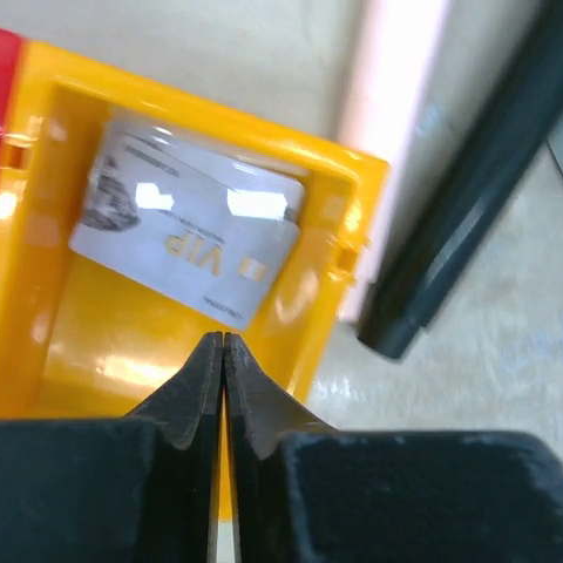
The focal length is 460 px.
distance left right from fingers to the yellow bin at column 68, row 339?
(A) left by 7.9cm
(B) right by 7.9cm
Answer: A
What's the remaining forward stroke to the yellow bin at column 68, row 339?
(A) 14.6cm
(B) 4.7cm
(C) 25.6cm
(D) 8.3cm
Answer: B
